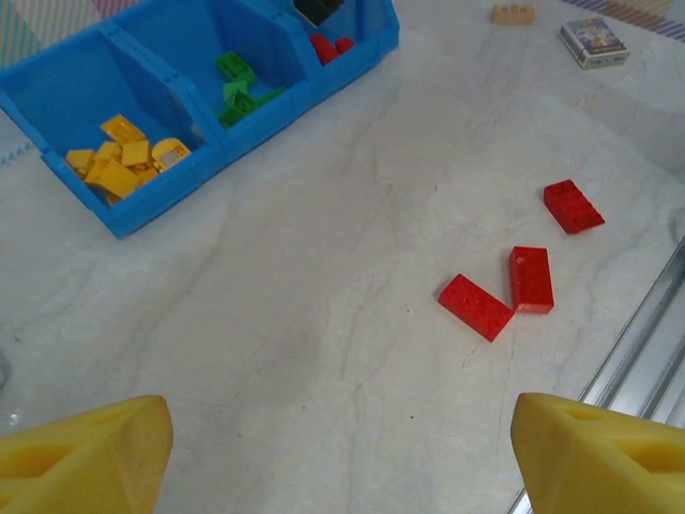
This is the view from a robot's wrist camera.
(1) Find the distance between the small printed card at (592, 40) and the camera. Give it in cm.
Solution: 58.8 centimetres.
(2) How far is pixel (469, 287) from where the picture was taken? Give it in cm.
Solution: 40.5 centimetres.
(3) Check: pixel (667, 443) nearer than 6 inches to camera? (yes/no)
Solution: Yes.
